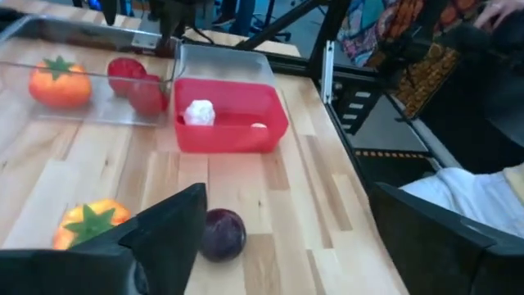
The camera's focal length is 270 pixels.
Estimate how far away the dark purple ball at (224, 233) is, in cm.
30.1
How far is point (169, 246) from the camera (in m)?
0.075
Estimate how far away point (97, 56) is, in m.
0.556
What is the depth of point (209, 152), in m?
0.445
